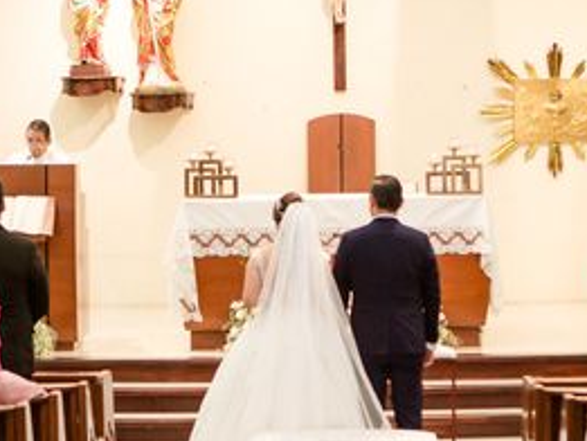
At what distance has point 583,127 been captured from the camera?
43.0ft

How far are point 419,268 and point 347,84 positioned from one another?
6.43m

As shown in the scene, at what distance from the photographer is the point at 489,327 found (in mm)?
11140

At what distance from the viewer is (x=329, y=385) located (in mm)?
6313

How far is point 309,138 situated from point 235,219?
12.4ft

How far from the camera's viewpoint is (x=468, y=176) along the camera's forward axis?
32.6ft

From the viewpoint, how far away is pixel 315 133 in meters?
13.2

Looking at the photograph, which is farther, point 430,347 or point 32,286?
point 430,347

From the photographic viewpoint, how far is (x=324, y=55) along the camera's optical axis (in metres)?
13.3

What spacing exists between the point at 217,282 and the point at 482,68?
176 inches

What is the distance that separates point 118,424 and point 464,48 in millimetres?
5698

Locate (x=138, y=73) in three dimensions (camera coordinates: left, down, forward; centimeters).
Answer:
(127, -120, 1316)

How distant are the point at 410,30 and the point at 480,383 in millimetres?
5015

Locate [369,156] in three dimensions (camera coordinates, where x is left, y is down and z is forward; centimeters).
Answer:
(-63, -53, 1325)

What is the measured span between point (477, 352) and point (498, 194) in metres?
4.17

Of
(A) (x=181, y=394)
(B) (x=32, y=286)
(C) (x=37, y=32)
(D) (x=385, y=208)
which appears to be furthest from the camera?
(C) (x=37, y=32)

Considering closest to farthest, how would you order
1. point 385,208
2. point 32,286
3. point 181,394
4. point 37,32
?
1. point 32,286
2. point 385,208
3. point 181,394
4. point 37,32

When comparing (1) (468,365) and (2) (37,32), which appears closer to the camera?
(1) (468,365)

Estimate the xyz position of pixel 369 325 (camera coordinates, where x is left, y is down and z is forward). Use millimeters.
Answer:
(-333, 455, 7004)

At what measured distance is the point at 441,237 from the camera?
31.5 ft

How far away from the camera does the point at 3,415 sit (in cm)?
454

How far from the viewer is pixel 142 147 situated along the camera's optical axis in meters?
13.2

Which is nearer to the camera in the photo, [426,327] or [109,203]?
[426,327]
